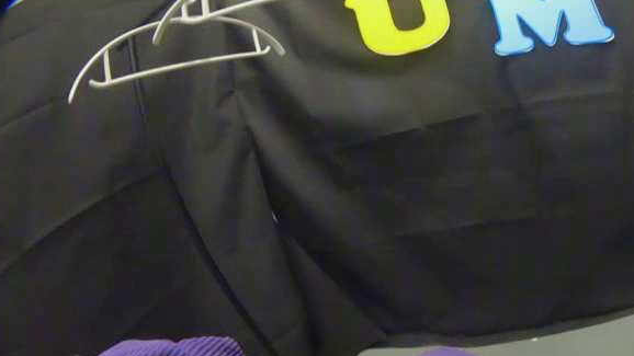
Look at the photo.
Seen from the camera, which is farther off, point (x=620, y=325) or point (x=633, y=35)?
Point (x=620, y=325)

Quick one: depth of point (x=387, y=19), in centimeters?
94.5 cm

Say the depth of point (x=177, y=160). I need it in centimeters.
104.2 cm

How far away does point (x=557, y=161) sit from the point where this was shot, in centimeters?
79.0 cm

Depth reading at point (x=631, y=73), in centimeters?
61.4 cm

For this image, determine the depth of point (x=206, y=55). I need it in centimeters.
119.0 cm

